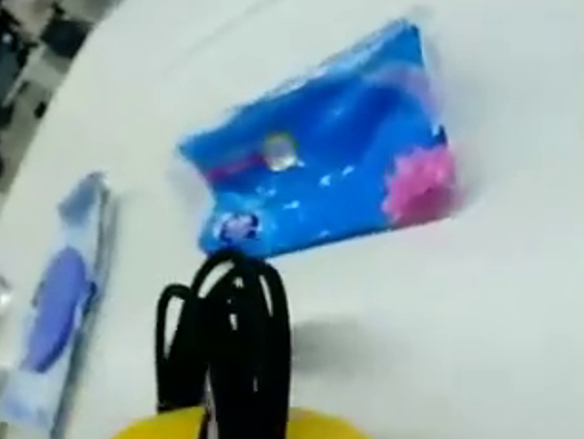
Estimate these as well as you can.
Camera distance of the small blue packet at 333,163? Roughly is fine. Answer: 18 cm.
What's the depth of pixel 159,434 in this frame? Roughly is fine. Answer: 8 cm.
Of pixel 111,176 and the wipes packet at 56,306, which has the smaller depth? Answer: The wipes packet at 56,306.
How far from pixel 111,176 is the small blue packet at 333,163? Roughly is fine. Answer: 25 cm.
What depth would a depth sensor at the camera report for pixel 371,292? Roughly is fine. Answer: 15 cm.
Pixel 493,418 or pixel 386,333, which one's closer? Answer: Pixel 493,418.
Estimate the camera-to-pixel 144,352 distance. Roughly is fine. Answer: 21 cm.
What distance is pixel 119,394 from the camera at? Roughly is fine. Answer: 20 cm.
